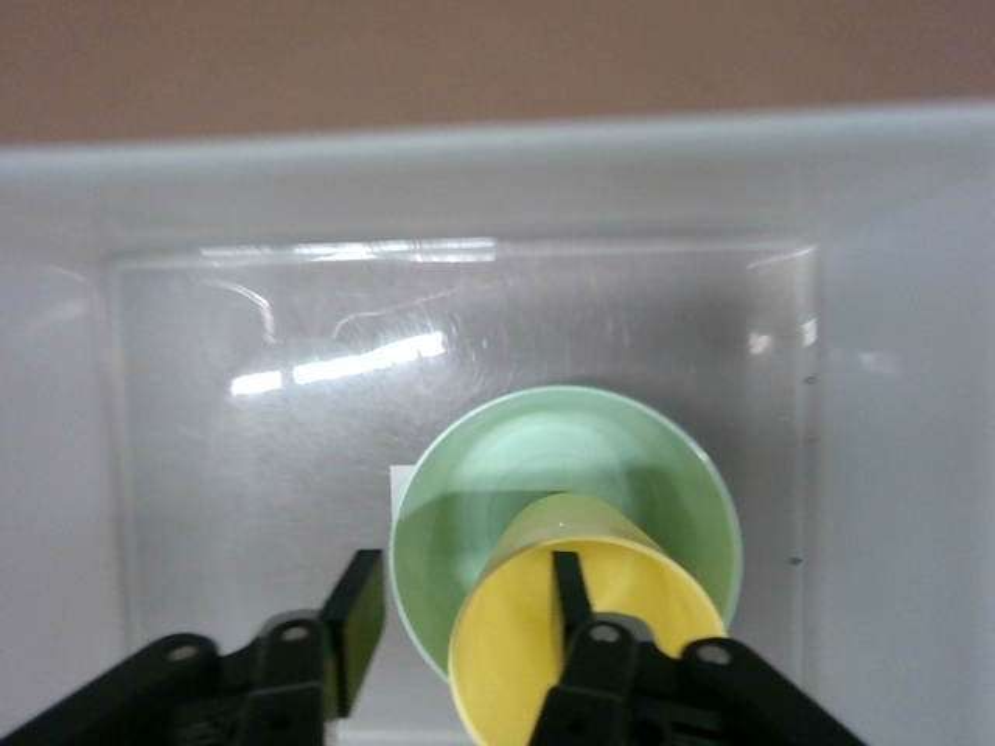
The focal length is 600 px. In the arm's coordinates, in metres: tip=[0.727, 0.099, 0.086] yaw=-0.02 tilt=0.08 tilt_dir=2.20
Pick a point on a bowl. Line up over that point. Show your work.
Bowl: pixel (543, 460)
Where the gripper would land: (465, 603)
Offset right in the image: about 0.023 m
Offset up in the image: about 0.026 m
Image right, in the arm's axes = (cos(yaw), sin(yaw)) = (cos(-0.02), sin(-0.02)) = (1.000, -0.020)
Image up, in the arm's axes = (-sin(yaw), cos(yaw)) = (0.020, 1.000)
Move = offset right * image right + offset up * image up = 0.023 * (1.000, -0.020) + 0.026 * (0.020, 1.000) = (0.024, 0.026) m
New position = tip + move = (0.727, 0.099) + (0.024, 0.026) = (0.751, 0.125) m
Length of the move = sqrt(0.024^2 + 0.026^2) = 0.035 m
Lined up to begin with (within 0.02 m)? 0.035 >= 0.02, so no
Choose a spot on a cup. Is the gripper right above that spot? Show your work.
Cup: pixel (521, 630)
Where the gripper would land: (465, 603)
Offset right in the image: about 0.014 m
Offset up in the image: about -0.020 m
Image right, in the arm's axes = (cos(yaw), sin(yaw)) = (cos(-0.02), sin(-0.02)) = (1.000, -0.020)
Image up, in the arm's axes = (-sin(yaw), cos(yaw)) = (0.020, 1.000)
Move = offset right * image right + offset up * image up = 0.014 * (1.000, -0.020) + (-0.020) * (0.020, 1.000) = (0.014, -0.020) m
New position = tip + move = (0.727, 0.099) + (0.014, -0.020) = (0.741, 0.079) m
Length of the move = sqrt(0.014^2 + (-0.020)^2) = 0.024 m
Lined up (within 0.02 m)? 0.024 >= 0.02, so no
